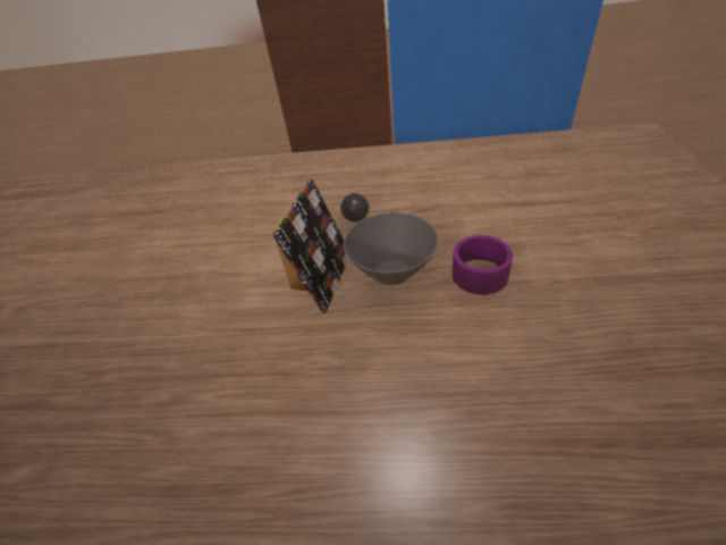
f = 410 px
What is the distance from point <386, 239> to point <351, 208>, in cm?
10.9
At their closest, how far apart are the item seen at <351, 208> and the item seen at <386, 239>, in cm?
8.1
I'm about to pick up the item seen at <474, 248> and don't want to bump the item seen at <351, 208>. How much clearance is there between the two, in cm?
20.5
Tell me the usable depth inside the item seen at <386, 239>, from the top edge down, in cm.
6.9
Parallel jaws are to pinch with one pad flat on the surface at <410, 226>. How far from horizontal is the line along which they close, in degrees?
28
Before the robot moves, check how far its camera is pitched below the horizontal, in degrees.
43
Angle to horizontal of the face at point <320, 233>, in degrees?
73
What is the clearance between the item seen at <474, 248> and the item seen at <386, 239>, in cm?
3.1
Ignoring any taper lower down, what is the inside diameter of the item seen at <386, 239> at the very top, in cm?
14.6
